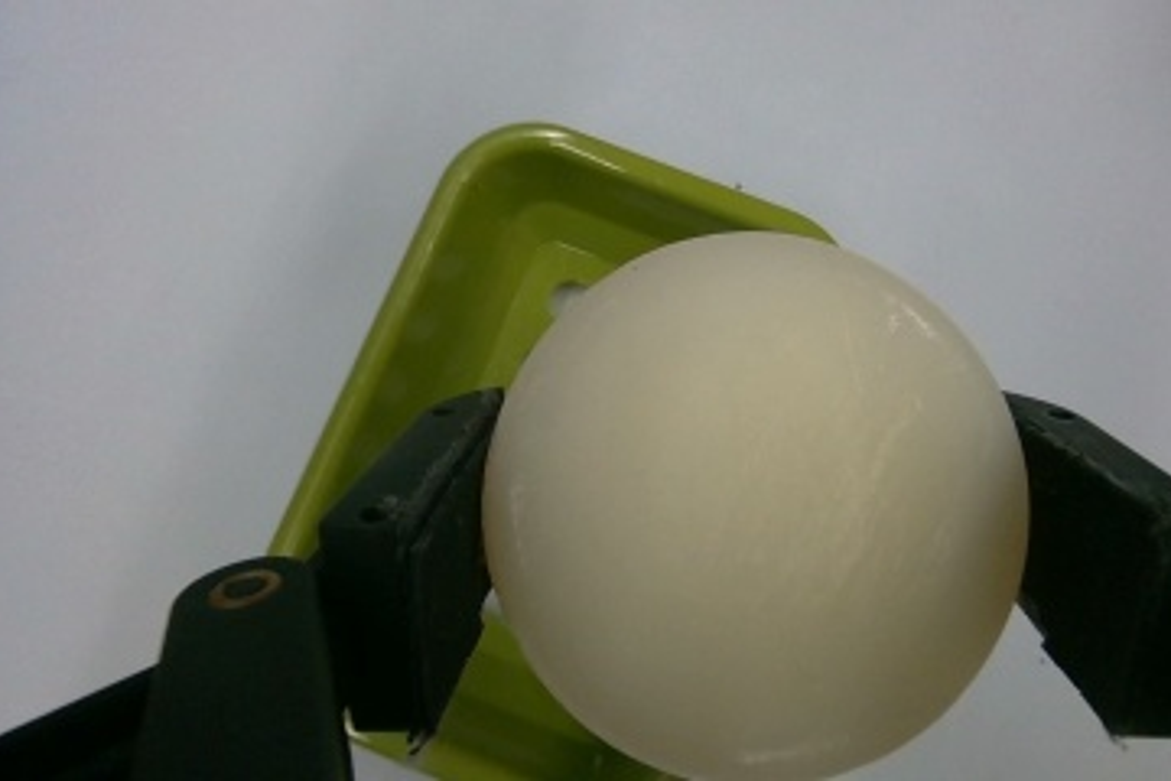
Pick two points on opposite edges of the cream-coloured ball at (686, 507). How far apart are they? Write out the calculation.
Physical size ~ 6.3 cm
Edges: (486, 507), (1026, 507)
Size in pixels = 1026 - 486 = 540 px
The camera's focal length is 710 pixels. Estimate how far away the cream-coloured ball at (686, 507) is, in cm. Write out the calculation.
Depth = focal length * physical size / size in pixels = 710 * 6.3 / 540 = 8.3 cm
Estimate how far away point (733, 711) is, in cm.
7.6
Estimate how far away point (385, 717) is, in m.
0.069
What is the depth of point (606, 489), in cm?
7.7
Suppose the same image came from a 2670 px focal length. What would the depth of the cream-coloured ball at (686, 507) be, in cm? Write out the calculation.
Depth = focal length * physical size / size in pixels = 2670 * 6.3 / 540 = 31.1 cm
